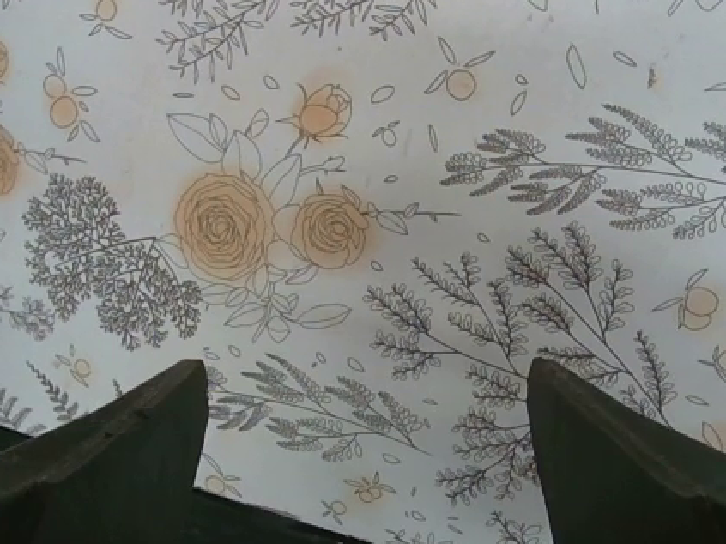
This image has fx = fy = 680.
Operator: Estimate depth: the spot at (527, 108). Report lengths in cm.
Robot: 20.7
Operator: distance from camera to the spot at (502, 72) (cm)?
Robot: 20.7
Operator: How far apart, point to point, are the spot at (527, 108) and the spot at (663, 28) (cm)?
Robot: 4.3
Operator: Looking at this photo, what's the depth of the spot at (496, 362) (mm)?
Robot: 224
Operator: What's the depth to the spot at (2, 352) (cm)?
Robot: 28.8
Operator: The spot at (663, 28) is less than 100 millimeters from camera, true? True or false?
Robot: False
